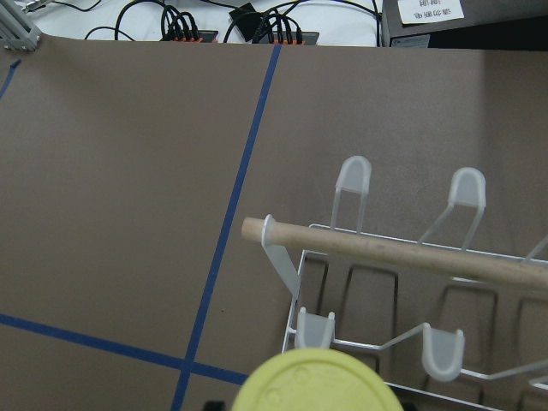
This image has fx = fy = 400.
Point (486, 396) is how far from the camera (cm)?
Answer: 32.3
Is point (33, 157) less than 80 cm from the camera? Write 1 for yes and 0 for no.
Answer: 1
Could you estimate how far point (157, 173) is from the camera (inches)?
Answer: 18.6
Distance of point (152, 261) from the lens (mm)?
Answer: 429
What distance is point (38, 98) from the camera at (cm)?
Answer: 56.1
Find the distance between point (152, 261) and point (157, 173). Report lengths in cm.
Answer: 10.9
